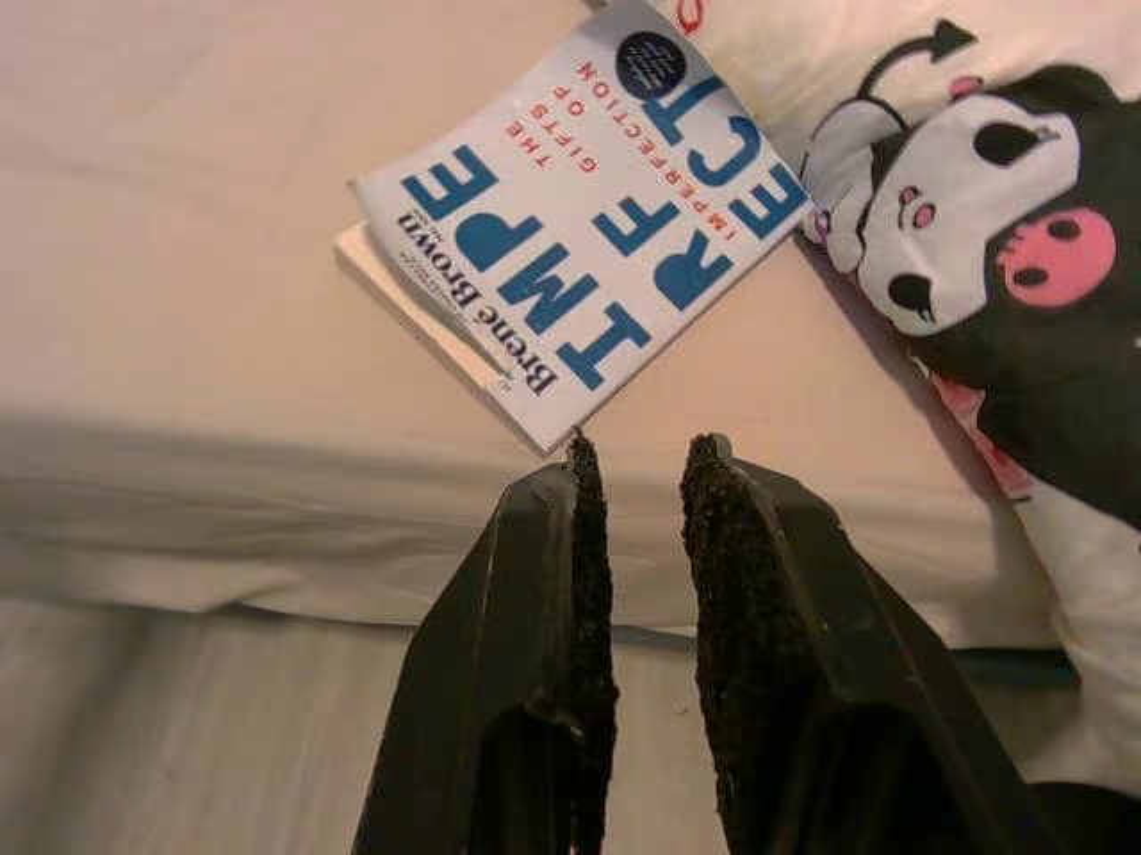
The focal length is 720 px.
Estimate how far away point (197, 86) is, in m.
0.39
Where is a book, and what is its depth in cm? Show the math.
Pixel: (548, 241)
Endpoints: (425, 341), (715, 75)
Apparent size = √((715 - 425)² + (341 - 75)²) = 394 px
Actual size ≈ 18.5 cm
Depth = focal length · actual size / apparent size = 720 · 18.5 / 394 = 33.8 cm
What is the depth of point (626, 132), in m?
0.34
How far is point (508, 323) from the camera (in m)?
0.31
